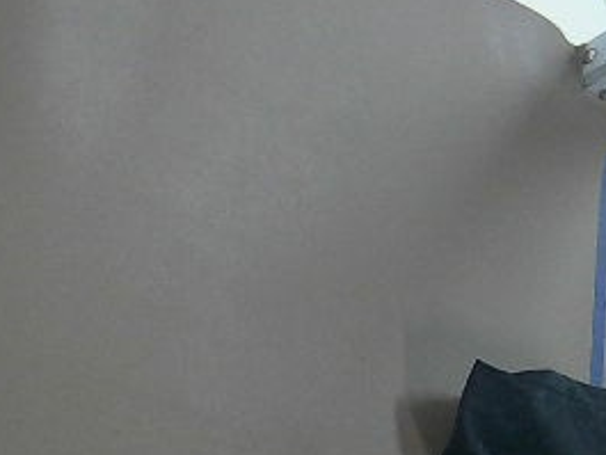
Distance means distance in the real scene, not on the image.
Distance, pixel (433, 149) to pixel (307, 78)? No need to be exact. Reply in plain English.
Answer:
They're about 8 centimeters apart.
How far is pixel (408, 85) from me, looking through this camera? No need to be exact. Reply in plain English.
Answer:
I'd estimate 58 centimeters.
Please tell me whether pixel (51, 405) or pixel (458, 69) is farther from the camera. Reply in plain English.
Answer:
Pixel (458, 69) is the more distant one.
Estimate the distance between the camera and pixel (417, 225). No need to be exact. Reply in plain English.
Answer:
Roughly 54 centimeters.
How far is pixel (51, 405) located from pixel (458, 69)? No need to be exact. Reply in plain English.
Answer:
Around 32 centimeters.
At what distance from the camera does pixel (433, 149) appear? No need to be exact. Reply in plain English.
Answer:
57 centimeters from the camera.
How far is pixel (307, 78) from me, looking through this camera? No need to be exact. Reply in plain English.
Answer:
The camera is 53 centimeters from pixel (307, 78).
